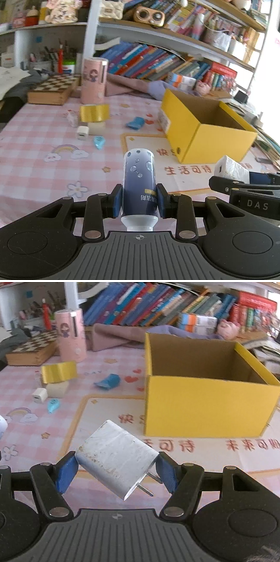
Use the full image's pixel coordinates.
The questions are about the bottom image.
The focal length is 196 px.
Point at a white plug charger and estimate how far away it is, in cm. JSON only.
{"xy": [117, 459], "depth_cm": 12.1}
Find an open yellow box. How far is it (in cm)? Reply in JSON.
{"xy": [208, 405], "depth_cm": 26.9}
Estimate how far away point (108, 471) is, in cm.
11.8
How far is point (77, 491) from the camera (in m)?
0.25
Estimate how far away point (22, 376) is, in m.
0.53
